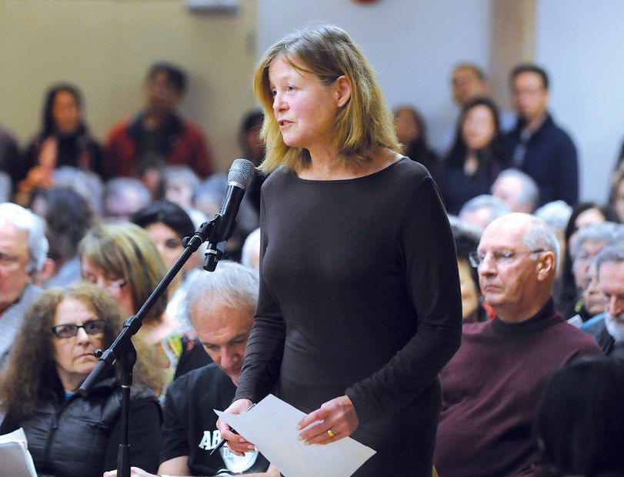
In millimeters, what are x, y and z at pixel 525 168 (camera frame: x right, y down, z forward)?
(1373, -453, 13531)

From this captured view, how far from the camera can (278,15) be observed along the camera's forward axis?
1670cm

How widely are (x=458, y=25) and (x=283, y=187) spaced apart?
39.7ft

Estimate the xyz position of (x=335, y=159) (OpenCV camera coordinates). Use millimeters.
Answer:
(49, -167, 4437)

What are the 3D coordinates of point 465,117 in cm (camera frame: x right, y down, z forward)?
(97, -77, 1330)

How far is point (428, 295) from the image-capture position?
4.23m

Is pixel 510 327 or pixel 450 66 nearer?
pixel 510 327

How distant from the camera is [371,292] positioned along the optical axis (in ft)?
13.9

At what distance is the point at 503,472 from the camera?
5.93 m

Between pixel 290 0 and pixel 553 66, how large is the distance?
88.5 inches

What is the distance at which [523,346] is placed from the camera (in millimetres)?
6199

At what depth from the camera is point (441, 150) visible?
52.1ft

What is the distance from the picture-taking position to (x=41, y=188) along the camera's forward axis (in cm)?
1095

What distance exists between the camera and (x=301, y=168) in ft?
15.0

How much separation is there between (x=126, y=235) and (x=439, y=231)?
149 inches

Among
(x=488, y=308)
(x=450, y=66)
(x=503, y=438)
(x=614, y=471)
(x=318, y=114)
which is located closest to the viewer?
(x=614, y=471)

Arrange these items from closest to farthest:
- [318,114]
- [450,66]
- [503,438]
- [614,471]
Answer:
[614,471] → [318,114] → [503,438] → [450,66]

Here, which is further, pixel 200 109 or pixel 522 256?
pixel 200 109

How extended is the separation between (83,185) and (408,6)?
388 centimetres

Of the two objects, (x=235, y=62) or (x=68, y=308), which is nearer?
(x=68, y=308)

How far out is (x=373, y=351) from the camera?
4285 millimetres

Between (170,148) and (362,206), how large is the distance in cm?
1175

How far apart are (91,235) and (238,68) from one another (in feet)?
30.6
